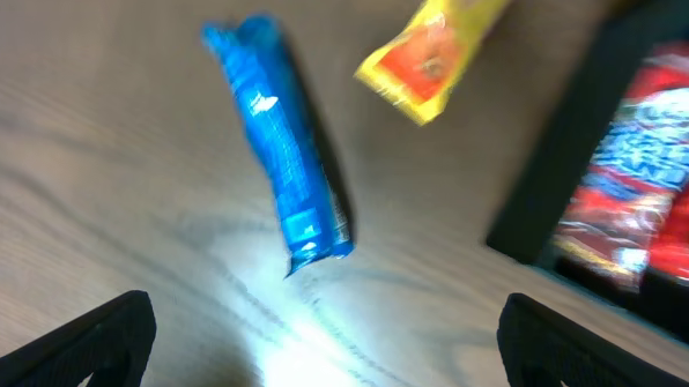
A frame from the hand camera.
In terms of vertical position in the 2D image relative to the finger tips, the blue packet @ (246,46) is further up.
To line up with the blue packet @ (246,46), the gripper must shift left.
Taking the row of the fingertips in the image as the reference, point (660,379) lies below it.
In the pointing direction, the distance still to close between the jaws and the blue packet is 7.6 in.
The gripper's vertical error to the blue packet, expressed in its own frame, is 1.7 in up.
